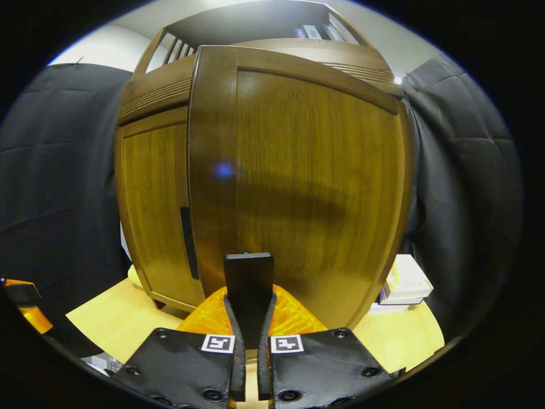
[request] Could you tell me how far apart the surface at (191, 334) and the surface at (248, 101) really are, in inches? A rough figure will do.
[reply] About 7 inches.
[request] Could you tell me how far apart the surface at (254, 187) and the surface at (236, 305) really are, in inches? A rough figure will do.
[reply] About 4 inches.
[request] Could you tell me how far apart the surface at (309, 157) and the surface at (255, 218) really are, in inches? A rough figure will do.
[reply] About 3 inches.
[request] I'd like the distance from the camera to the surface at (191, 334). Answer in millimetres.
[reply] About 56 millimetres.
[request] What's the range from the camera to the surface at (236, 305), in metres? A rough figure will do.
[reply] About 0.10 metres.
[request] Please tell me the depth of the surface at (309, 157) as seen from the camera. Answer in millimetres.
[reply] About 154 millimetres.
